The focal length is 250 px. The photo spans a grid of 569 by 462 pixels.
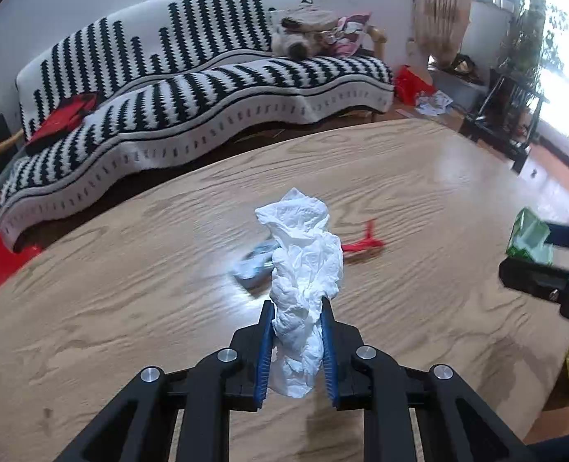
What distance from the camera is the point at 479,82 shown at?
5.110 ft

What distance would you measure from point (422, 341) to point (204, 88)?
0.79 meters

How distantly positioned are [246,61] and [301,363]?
3.972 feet

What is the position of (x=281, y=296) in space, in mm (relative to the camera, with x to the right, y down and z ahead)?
(-2, 29, 109)

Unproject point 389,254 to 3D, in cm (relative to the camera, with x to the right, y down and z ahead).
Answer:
(11.2, 2.4, 25.3)

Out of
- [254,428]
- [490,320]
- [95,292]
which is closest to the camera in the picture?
[254,428]

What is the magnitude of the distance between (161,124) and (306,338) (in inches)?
27.90

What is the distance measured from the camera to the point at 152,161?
63.9 centimetres

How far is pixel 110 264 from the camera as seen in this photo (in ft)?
0.86

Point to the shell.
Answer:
(529,236)

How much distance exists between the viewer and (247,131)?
2.444 ft

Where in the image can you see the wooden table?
(87, 306)

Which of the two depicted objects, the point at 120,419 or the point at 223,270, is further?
the point at 223,270

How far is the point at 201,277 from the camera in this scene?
245mm

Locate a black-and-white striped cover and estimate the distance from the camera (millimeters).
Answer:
[193, 84], 666 millimeters

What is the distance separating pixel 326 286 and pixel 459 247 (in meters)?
0.23

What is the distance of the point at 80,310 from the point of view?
216 millimetres

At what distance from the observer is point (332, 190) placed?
0.33m

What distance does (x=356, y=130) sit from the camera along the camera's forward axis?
44.9 centimetres

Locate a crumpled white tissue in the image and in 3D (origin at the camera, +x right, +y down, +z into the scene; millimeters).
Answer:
(307, 265), at (11, 17, 123)

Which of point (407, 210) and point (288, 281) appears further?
point (407, 210)
